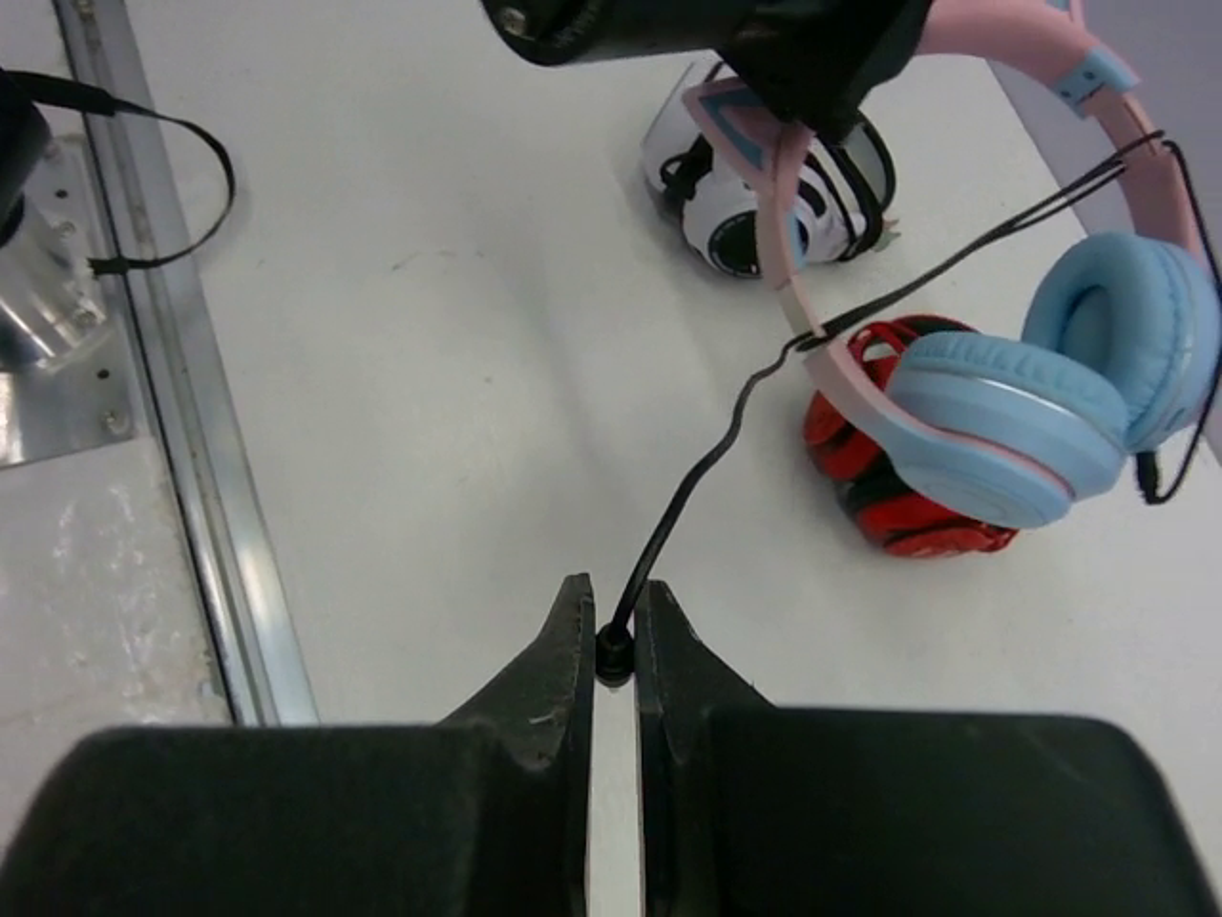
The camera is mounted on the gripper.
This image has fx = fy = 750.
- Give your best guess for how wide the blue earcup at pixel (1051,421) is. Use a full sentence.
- From the image, the width of the blue earcup at pixel (1051,421) is estimated at 8.0 centimeters.
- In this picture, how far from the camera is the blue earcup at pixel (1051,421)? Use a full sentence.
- The blue earcup at pixel (1051,421) lies at roughly 26.5 centimeters from the camera.
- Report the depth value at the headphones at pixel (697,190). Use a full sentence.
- The range from the camera to the headphones at pixel (697,190) is 48.0 centimeters.
